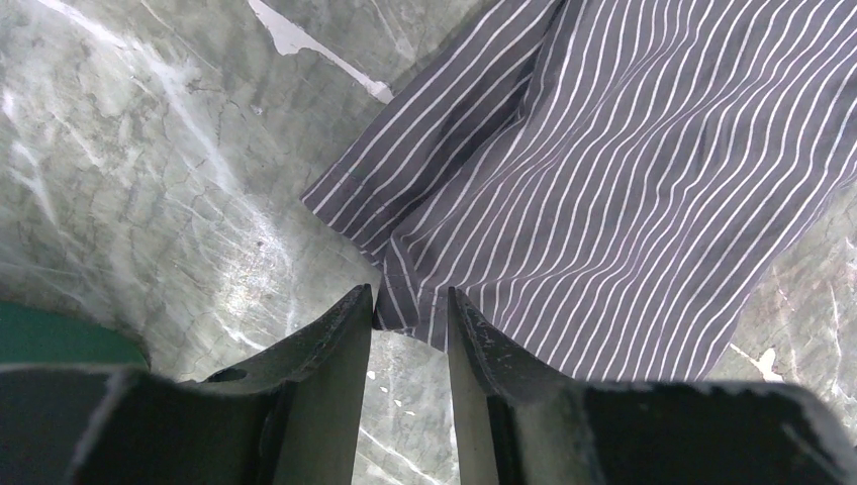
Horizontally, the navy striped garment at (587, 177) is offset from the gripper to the right.
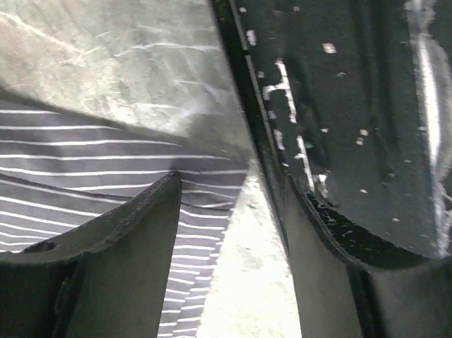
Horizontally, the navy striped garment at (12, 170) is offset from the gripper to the left.
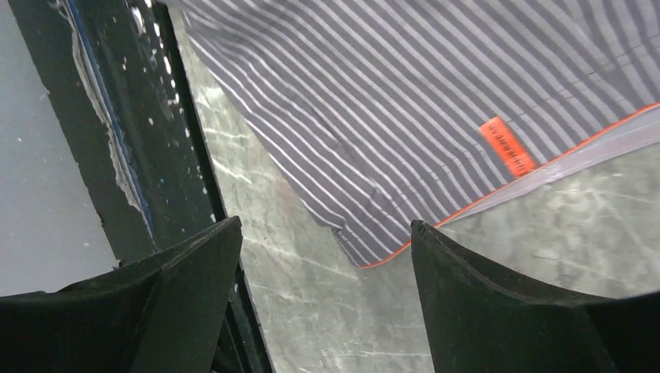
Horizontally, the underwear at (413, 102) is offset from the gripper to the right.
